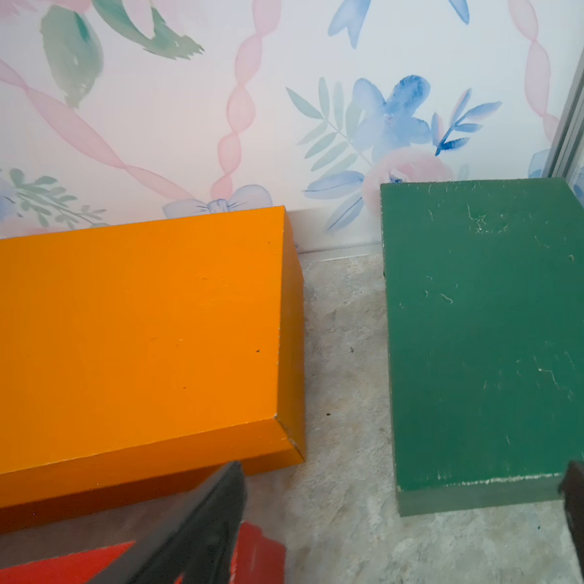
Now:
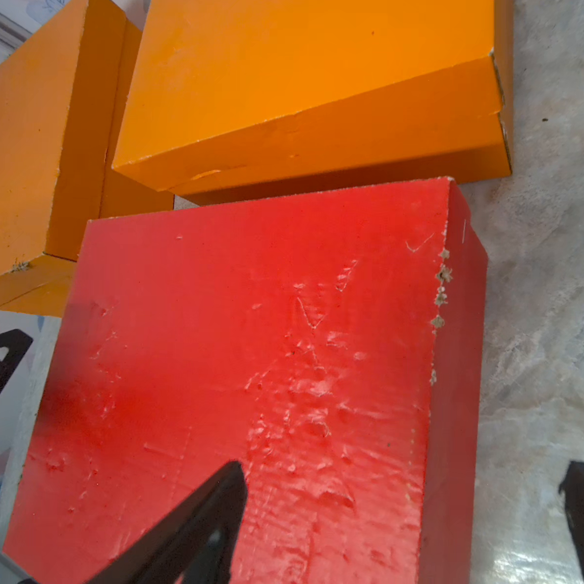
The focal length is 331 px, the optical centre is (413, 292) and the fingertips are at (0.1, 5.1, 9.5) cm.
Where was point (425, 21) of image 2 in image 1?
[229, 385]
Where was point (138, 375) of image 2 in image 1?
out of view
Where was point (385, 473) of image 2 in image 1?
out of view
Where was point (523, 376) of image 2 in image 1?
out of view
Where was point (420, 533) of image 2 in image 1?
out of view
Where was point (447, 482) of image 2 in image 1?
out of view
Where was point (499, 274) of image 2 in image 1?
[296, 563]
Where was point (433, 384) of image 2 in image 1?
out of view
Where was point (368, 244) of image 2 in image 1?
out of view
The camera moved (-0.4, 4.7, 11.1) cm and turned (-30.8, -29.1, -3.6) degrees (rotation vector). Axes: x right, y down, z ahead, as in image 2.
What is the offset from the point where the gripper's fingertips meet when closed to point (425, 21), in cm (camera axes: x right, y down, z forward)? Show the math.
Match in image 1: (229, 385)
Lens distortion: small, but non-square pixels can throw off triangulation
Depth by eye ≈ 18.2 cm
Right of the camera ≈ 0.7 cm
Down from the camera ≈ -13.9 cm
From the fingertips = (right, down, depth) − fingertips = (0.7, -13.9, 18.2) − (0.1, 5.1, 9.5) = (0.6, -19.0, 8.7) cm
Would closing now pinch that exact spot? no
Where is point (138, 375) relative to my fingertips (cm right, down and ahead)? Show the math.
Match in image 1: out of view, so can't triangulate
Depth by eye ≈ 22.6 cm
Right of the camera ≈ -18.8 cm
Down from the camera ≈ 5.3 cm
From the fingertips = (right, down, depth) − fingertips = (-18.8, 5.3, 22.6) − (0.1, 5.1, 9.5) = (-18.9, 0.2, 13.1) cm
Would closing now pinch that exact spot? no
